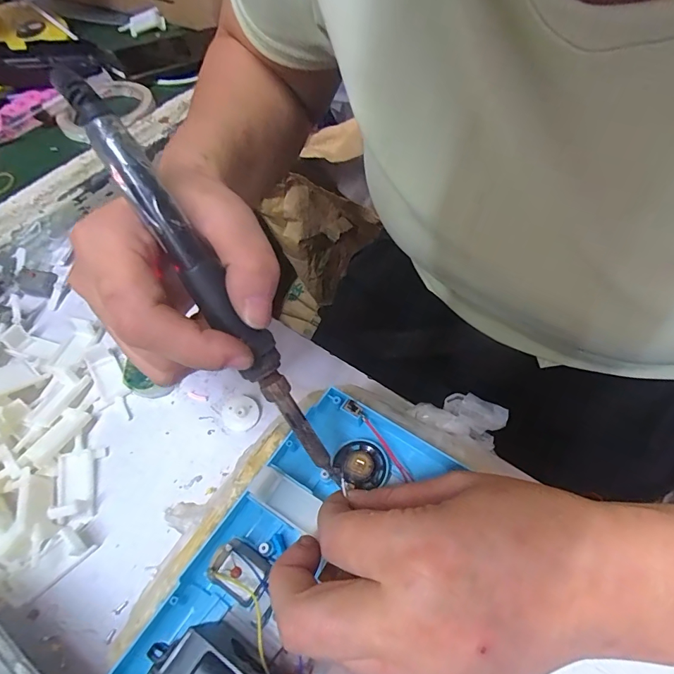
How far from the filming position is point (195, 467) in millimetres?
262

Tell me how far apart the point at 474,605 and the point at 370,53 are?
245 mm

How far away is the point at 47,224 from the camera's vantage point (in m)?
0.381

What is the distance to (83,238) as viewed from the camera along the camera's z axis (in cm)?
16.8

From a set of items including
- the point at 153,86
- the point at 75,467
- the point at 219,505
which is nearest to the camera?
the point at 219,505

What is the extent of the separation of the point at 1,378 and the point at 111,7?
57.5 cm

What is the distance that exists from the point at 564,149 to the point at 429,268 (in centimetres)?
10.8

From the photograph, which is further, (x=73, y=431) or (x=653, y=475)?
(x=653, y=475)

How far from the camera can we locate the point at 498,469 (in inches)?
8.36

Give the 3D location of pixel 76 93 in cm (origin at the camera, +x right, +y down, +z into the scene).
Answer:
(-9.3, -8.7, 16.5)

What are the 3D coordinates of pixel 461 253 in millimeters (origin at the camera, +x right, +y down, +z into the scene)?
(72, -46, 230)

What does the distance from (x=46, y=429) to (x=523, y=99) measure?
0.326 metres

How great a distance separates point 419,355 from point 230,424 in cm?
18.2

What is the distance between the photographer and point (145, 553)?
9.33 inches

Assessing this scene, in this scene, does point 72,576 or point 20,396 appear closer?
point 72,576

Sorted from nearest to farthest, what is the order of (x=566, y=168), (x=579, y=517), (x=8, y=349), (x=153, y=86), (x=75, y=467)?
(x=579, y=517)
(x=566, y=168)
(x=75, y=467)
(x=8, y=349)
(x=153, y=86)

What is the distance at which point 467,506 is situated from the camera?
0.456 ft

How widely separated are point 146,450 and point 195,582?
10.5 centimetres

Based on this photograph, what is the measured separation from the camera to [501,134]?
190 millimetres

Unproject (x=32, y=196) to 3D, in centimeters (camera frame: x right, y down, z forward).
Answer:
(-26.4, -12.0, 39.6)

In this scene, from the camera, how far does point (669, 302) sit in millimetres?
177

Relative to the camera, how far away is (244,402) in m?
0.276

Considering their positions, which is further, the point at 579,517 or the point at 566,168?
the point at 566,168
